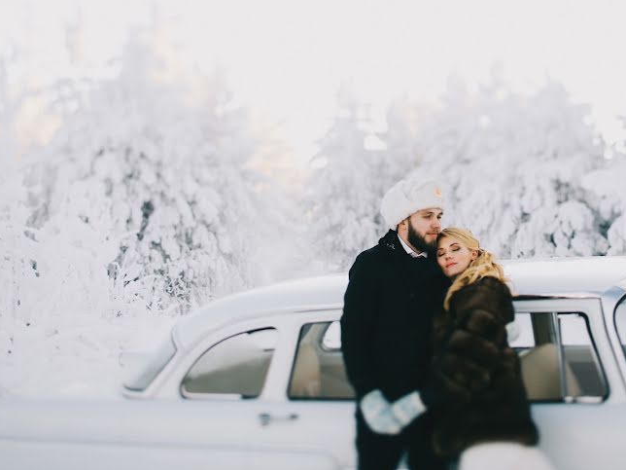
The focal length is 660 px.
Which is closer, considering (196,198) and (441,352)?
(441,352)

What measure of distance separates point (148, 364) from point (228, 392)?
0.44 metres

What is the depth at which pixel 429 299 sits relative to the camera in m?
3.03

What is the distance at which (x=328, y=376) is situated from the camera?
3.40 m

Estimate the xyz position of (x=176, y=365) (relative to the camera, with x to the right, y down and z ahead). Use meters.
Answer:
(-0.67, 0.64, 3.32)

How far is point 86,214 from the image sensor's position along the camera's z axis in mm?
12672

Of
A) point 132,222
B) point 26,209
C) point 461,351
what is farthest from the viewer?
point 132,222

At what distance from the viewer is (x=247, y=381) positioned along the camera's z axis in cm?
356

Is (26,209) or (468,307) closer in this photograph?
(468,307)

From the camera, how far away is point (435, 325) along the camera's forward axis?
9.44ft

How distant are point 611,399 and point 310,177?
24.6m

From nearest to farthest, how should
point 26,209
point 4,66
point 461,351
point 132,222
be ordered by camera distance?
point 461,351
point 26,209
point 132,222
point 4,66

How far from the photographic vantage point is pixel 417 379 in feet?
9.59

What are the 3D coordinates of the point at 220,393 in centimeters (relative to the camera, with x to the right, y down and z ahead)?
(-46, 79, 335)

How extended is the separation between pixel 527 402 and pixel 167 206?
18.1 meters

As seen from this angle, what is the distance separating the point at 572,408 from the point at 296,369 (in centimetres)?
123

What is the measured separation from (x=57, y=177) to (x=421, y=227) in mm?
18108

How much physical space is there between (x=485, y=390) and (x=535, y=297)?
56 cm

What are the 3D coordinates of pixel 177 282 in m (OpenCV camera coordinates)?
(-3.97, 1.39, 19.80)

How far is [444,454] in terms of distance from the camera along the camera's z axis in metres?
2.63

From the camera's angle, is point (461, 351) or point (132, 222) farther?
point (132, 222)

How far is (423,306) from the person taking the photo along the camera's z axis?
3.00 m

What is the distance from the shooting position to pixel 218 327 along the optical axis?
10.8 feet
